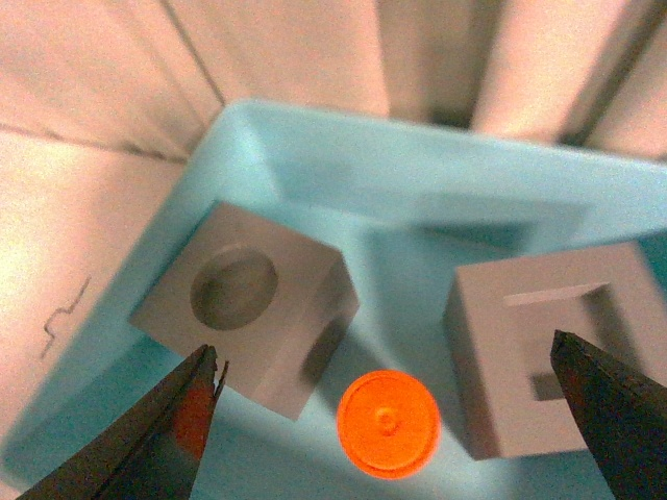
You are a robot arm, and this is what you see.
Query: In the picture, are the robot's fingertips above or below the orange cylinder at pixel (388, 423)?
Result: The robot's fingertips appear above the orange cylinder at pixel (388, 423) in the picture.
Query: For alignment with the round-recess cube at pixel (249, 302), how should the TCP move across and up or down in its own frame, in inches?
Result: It's 2.1 in left and 2.6 in down in the gripper's frame.
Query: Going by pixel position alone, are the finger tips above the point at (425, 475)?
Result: Yes.
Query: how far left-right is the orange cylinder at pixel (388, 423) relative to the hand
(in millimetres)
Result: Close to 16 mm right.
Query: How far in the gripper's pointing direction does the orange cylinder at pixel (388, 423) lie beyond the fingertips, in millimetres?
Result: About 45 mm.
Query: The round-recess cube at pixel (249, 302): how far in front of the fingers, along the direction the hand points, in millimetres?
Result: Approx. 107 mm.
